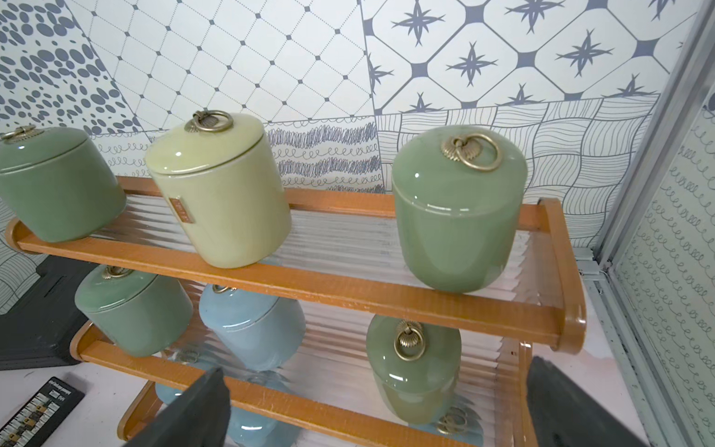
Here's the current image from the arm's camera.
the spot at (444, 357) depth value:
23.0 cm.
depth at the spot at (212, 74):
46.3 cm.
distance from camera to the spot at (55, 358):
54.3 cm.
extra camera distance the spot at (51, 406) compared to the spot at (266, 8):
11.5 cm.
